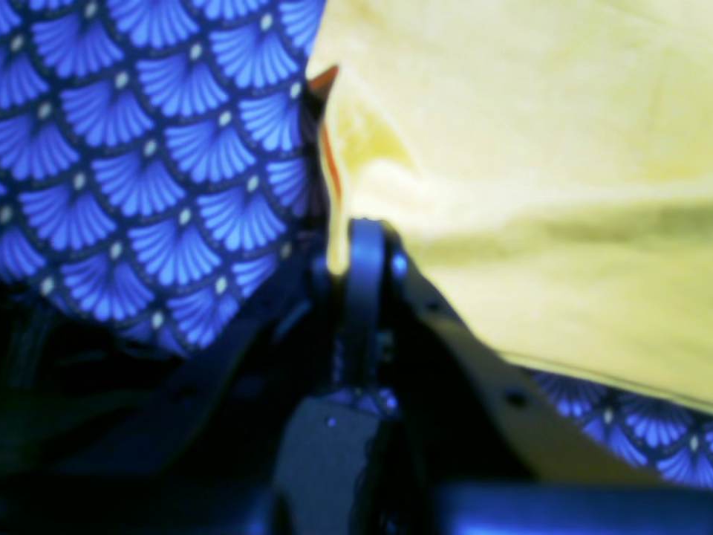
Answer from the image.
Please tell me the depth of the spot at pixel (128, 217) as seen from the camera. [mm] Answer: roughly 143 millimetres
Give me the range from the camera to the spot at pixel (373, 68). [mm] Answer: roughly 154 millimetres
Determine the distance from the spot at pixel (561, 41) to the spot at pixel (197, 117). [mm] Answer: roughly 143 millimetres
